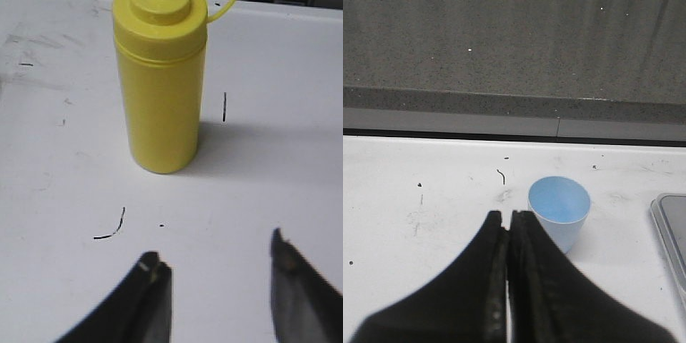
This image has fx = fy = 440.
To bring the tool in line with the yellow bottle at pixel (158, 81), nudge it left.
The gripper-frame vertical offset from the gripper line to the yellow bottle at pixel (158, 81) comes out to 0.7 inches up.
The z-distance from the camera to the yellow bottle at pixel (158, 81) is 11.6 inches.
